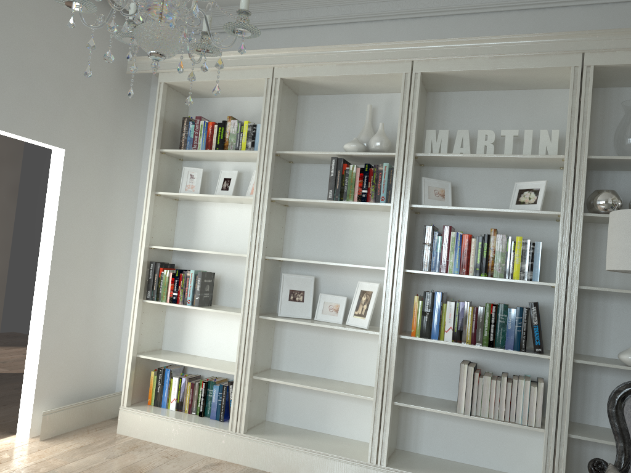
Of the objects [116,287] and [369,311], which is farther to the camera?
[116,287]

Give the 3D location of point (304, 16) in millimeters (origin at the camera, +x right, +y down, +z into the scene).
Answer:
(-86, -1662, 4135)

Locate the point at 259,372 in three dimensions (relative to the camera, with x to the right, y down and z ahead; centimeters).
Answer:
(-39, 96, 383)

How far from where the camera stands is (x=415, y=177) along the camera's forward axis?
3612 mm

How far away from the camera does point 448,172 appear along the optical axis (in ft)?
12.1

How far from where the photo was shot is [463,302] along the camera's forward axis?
10.8 feet

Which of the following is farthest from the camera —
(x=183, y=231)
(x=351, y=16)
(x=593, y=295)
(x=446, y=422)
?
(x=183, y=231)

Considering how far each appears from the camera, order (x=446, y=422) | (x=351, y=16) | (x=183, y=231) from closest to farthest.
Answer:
(x=446, y=422) → (x=351, y=16) → (x=183, y=231)

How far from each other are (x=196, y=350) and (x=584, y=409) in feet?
8.96

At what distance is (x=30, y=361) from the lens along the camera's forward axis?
378 centimetres

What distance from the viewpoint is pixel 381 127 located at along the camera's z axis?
3632 millimetres

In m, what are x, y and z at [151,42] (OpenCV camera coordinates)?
(-0.51, -0.60, 1.69)

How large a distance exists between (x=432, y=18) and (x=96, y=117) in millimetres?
2551

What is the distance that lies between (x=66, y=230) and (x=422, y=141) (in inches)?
102

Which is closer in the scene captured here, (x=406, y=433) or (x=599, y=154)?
(x=599, y=154)

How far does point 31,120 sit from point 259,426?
2565 millimetres

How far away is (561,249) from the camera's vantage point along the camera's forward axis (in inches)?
120

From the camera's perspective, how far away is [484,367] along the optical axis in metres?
3.49

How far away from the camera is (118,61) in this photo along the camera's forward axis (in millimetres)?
4252

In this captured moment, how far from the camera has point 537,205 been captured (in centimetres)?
318

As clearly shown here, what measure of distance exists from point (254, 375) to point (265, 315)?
1.35ft

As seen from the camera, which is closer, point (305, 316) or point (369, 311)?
point (369, 311)

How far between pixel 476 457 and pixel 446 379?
1.66ft
